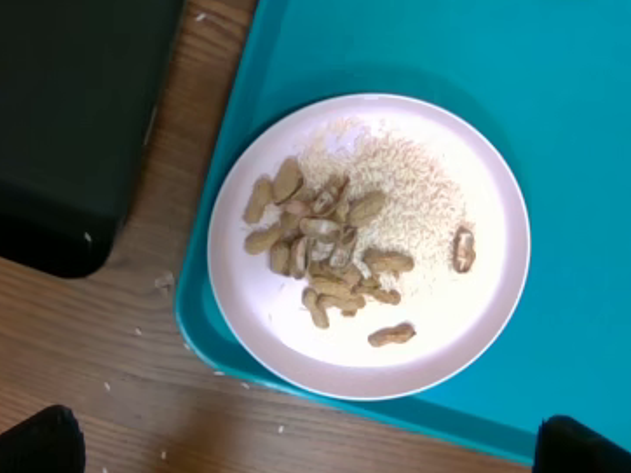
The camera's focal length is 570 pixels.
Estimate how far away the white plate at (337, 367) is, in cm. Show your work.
Real span ≈ 18.8 cm
Edges: (208, 246), (529, 246)
Span in the image = 529 - 208 = 321 px
Depth = focal length * real span / span in the image = 570 * 18.8 / 321 = 33.4 cm
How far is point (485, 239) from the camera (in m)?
0.336
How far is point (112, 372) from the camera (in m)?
0.376
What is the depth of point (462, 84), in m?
0.320
